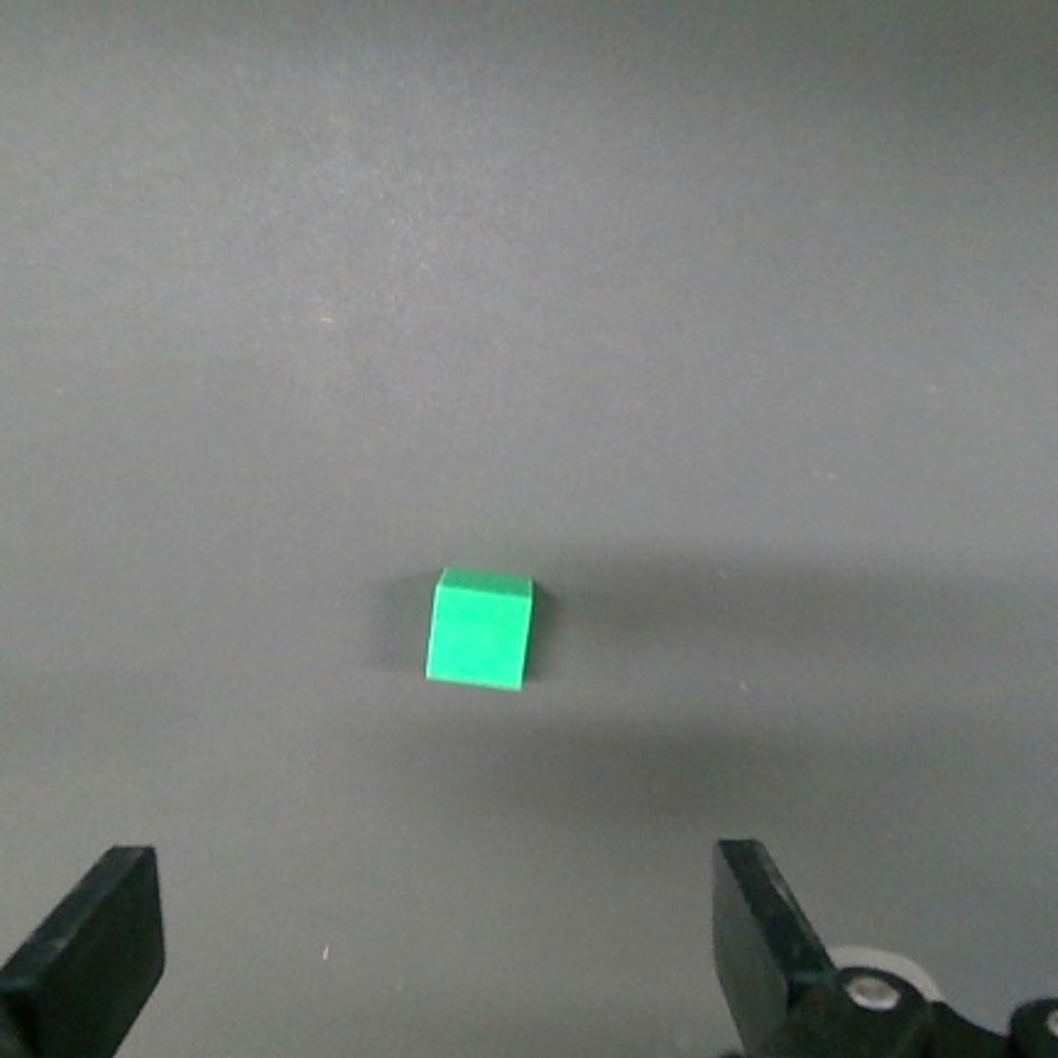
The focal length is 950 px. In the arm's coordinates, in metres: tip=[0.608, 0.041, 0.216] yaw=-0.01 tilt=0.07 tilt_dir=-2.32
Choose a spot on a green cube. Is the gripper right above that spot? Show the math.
Green cube: at (481, 628)
Going straight down, the gripper lands at: (494, 649)
Offset right in the image ~ -0.004 m
Offset up in the image ~ 0.008 m
Image right, in the arm's axes = (cos(yaw), sin(yaw)) = (cos(-0.01), sin(-0.01)) = (1.000, -0.010)
Image up, in the arm's axes = (-sin(yaw), cos(yaw)) = (0.010, 1.000)
Move = offset right * image right + offset up * image up = -0.004 * (1.000, -0.010) + 0.008 * (0.010, 1.000) = (-0.004, 0.008) m
Target = tip + move = (0.608, 0.041) + (-0.004, 0.008) = (0.604, 0.049) m
Length of the move = sqrt((-0.004)**2 + 0.008**2) = 0.009 m
Lined up (within 0.02 m)? 0.009 < 0.02, so yes
